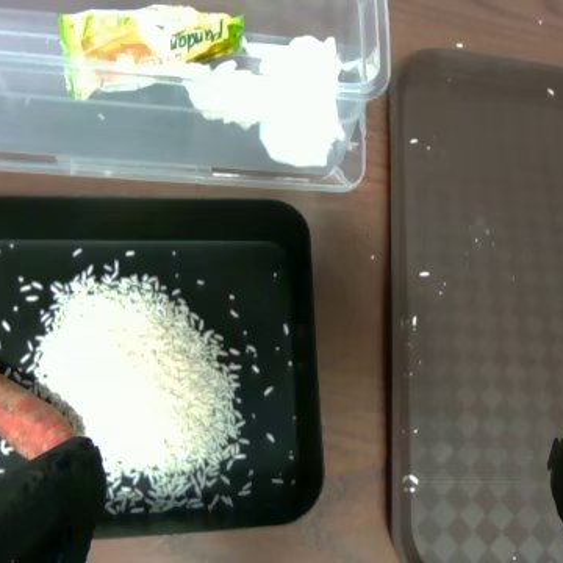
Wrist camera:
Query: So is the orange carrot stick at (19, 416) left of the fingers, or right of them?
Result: left
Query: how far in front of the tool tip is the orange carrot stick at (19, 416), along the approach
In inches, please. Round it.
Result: roughly 5 inches
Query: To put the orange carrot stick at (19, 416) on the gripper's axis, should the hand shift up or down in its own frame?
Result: down
